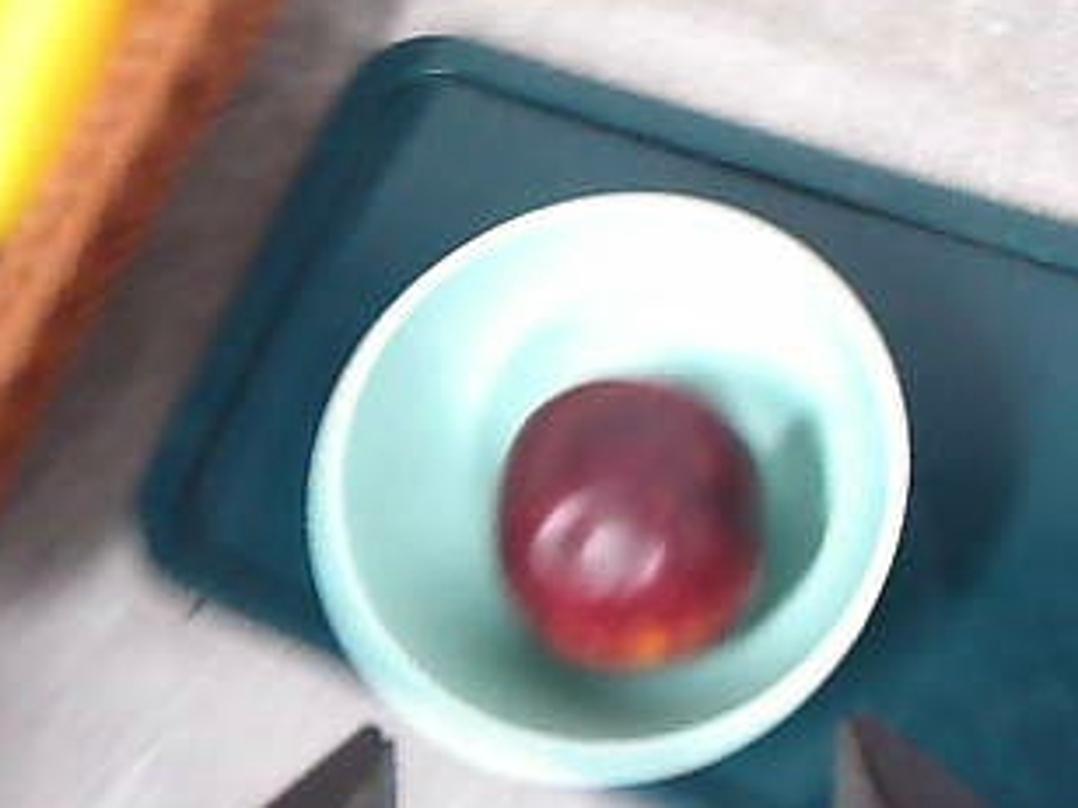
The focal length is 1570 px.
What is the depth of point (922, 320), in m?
0.368
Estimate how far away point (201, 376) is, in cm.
40.1
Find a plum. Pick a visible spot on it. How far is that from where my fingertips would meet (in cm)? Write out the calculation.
Where the fingertips would meet: at (621, 776), depth ≈ 12.3 cm
Plum: at (635, 519), depth ≈ 30.5 cm
Ahead = object depth − fingertip depth = 30.5 − 12.3 = 18.2 cm
Right of the fingertips ≈ 0.4 cm
Down from the fingertips ≈ -0.6 cm
Total distance = √(ahead² + right² + down²) = √(18.2² + 0.4² + (-0.6)²) = 18.2 cm
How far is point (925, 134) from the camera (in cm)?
38.5
